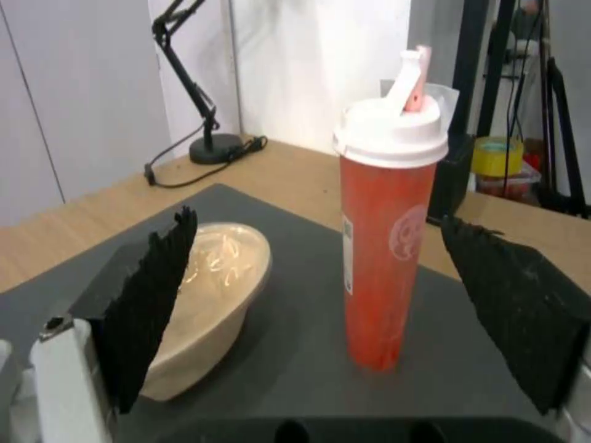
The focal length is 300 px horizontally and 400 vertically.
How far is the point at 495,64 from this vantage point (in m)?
1.056

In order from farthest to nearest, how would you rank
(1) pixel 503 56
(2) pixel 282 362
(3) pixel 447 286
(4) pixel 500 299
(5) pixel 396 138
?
(1) pixel 503 56, (3) pixel 447 286, (2) pixel 282 362, (5) pixel 396 138, (4) pixel 500 299

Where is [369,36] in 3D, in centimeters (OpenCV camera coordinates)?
(15.8, -29.7, 64.1)

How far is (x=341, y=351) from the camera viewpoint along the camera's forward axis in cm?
32.9

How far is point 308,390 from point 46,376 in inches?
10.38

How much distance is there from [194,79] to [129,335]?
3.445ft

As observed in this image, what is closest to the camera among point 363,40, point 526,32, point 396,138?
point 396,138

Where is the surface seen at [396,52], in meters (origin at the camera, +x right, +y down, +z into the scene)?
(0.208, -0.261, 0.617)

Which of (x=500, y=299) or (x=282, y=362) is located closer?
(x=500, y=299)

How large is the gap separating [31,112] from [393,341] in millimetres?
1056

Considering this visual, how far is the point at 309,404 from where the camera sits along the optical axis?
287 mm

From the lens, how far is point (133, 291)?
0.085 m

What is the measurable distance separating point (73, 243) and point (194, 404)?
38.9 cm

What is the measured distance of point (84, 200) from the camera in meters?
0.652

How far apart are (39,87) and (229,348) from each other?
36.30 inches

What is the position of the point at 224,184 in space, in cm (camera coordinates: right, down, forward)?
(-15.8, -6.0, 66.7)

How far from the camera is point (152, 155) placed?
114.7 centimetres

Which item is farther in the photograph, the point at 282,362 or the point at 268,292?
the point at 268,292

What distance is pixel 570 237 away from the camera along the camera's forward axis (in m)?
0.461

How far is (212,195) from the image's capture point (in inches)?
24.67

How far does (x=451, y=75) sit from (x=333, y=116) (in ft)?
1.133

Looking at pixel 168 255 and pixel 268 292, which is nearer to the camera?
pixel 168 255

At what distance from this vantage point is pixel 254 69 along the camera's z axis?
0.877 meters
